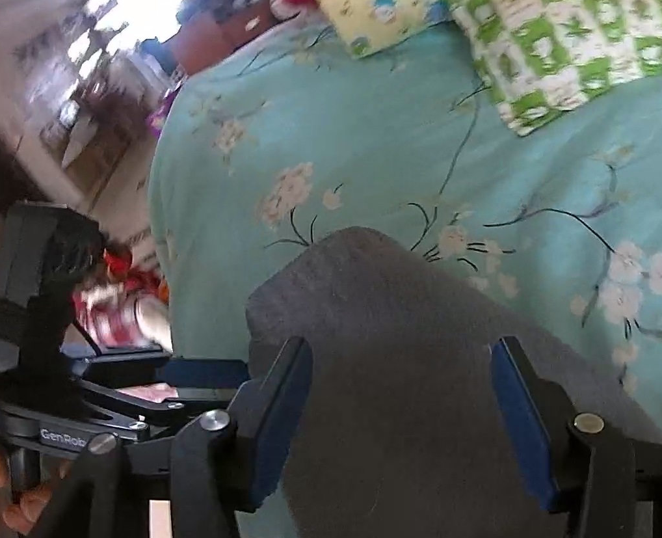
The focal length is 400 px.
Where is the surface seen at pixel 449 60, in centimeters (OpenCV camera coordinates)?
(11.3, -21.1, 35.0)

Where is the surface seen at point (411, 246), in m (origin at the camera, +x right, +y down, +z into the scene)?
(0.051, -0.014, 0.251)

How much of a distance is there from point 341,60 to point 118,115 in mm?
3060

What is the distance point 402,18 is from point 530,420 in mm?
391

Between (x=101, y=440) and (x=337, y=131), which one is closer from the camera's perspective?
(x=101, y=440)

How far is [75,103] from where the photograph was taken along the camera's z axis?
2.480m

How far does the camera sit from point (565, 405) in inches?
2.98

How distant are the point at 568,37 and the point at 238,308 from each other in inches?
13.10

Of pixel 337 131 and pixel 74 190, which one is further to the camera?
pixel 74 190

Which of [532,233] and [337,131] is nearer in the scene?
[532,233]

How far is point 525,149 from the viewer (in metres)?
0.254

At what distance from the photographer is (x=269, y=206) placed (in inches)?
13.28

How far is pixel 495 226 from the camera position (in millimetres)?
230

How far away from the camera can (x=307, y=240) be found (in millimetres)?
301

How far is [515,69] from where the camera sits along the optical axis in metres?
0.264

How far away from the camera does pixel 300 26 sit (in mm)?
448

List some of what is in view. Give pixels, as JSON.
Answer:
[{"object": "pants", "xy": [404, 398]}]

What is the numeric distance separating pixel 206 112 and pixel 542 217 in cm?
37.2
